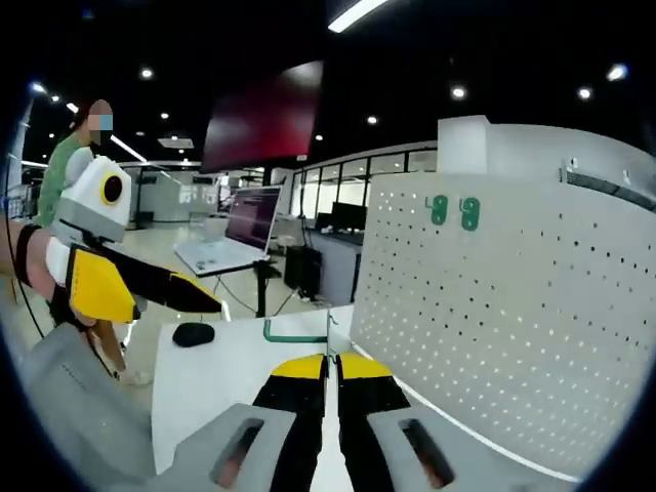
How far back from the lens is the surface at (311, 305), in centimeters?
238.5 centimeters.
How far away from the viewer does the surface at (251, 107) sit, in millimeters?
Somewhere near 602 millimeters.
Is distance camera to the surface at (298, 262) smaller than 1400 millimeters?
nope
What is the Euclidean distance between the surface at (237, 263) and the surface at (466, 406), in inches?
My estimate is 26.2 inches.
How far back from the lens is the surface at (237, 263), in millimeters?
Close to 618 millimeters.
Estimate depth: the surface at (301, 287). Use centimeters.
It's roughly 262.7 centimeters from the lens.
